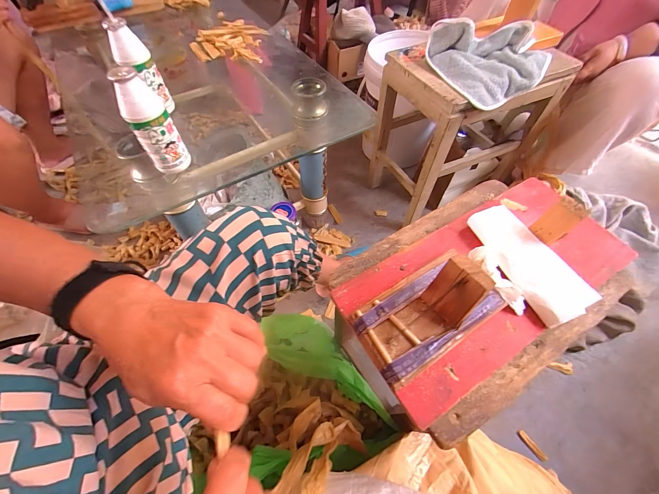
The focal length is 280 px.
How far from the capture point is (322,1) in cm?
103.3

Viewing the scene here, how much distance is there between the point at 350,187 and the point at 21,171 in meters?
0.858

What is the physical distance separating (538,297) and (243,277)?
0.360 meters

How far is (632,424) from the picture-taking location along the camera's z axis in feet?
2.091

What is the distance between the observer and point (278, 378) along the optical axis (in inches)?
22.08

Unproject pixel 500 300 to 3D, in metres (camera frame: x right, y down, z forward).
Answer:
(0.195, 0.062, 0.322)

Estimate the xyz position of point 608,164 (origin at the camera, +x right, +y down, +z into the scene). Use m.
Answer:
(1.033, -0.307, 1.045)

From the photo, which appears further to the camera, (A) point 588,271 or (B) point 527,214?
(B) point 527,214

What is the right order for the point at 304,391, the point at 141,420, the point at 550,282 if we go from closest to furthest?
the point at 141,420, the point at 550,282, the point at 304,391

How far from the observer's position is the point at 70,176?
1002 mm

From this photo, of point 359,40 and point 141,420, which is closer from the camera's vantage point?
point 141,420

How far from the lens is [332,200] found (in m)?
0.999

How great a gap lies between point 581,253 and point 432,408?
0.292 m

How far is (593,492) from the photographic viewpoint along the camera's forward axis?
57.7 cm

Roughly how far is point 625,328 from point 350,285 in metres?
0.813

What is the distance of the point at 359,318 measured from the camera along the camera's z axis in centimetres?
30.5

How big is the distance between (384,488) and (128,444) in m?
0.264

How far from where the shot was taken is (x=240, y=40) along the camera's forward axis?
66.2cm

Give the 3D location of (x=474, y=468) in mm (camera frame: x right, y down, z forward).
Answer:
(209, 321, 407)

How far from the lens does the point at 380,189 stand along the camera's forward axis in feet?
3.311

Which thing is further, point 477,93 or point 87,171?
point 87,171

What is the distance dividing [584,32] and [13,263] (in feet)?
3.934

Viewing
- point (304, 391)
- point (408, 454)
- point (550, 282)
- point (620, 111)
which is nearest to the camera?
point (550, 282)
